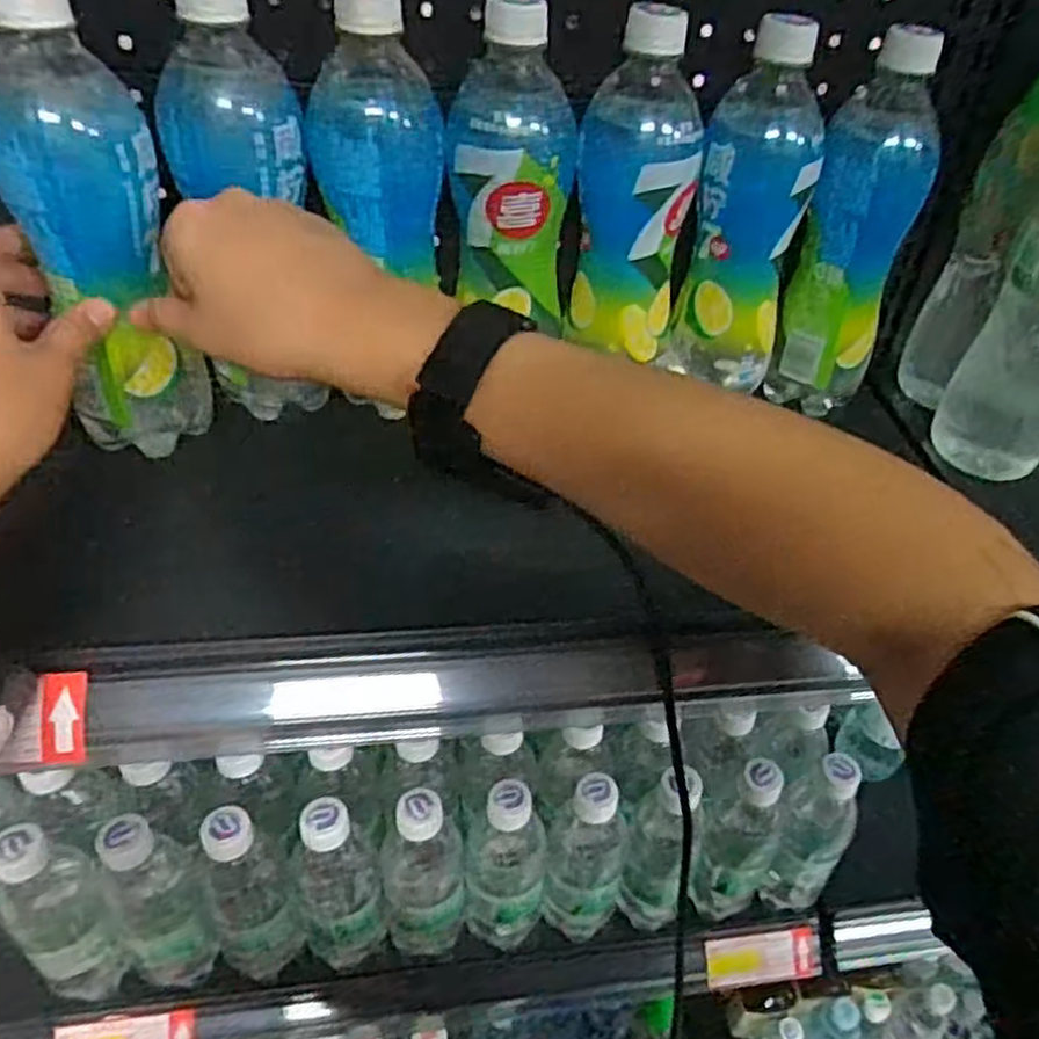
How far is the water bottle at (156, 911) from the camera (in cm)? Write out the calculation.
Endpoints: (129, 812), (187, 988)
Physical size ≈ 12.7 cm
Apparent size = √((187 − 129)² + (988 − 812)²) = 185 px
Focal length ≈ 840 px
Depth = focal length × physical size / apparent size = 840 × 12.7 / 185 = 57.7 cm
